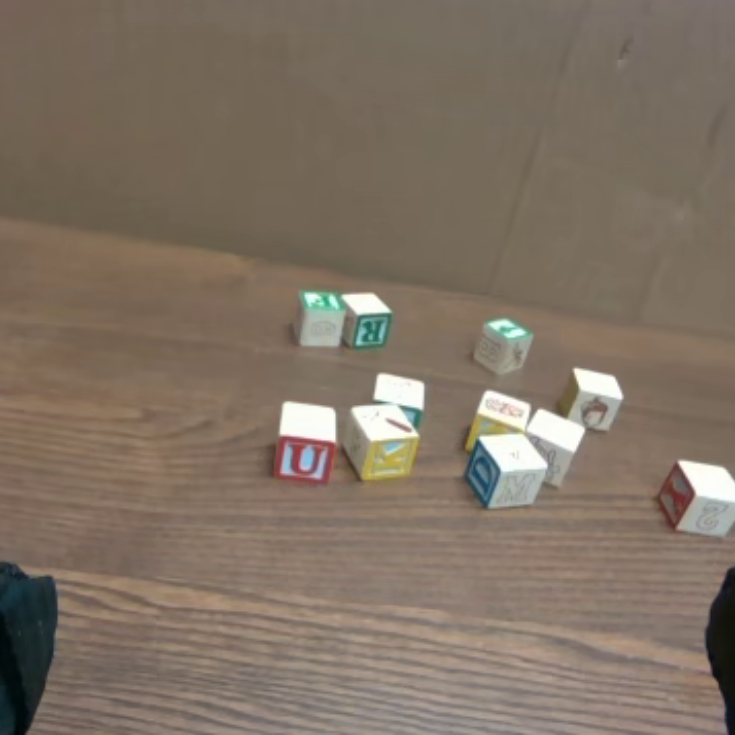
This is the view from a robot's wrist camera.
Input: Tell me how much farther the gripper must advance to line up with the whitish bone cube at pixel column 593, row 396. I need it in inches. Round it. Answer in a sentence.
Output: Depth-wise, along the approach, the whitish bone cube at pixel column 593, row 396 lies in front of the fingers by 13 inches.
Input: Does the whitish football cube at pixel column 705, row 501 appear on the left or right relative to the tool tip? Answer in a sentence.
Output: Aligning the TCP with the whitish football cube at pixel column 705, row 501 requires a shift to the right.
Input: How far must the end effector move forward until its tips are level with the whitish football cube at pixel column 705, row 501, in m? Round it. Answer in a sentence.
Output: Looking down the gripper's axis, the fingertips are behind the whitish football cube at pixel column 705, row 501 by 0.23 meters.
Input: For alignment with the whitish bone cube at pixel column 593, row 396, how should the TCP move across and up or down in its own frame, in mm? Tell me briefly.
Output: Go 159 millimeters right and 143 millimeters down.
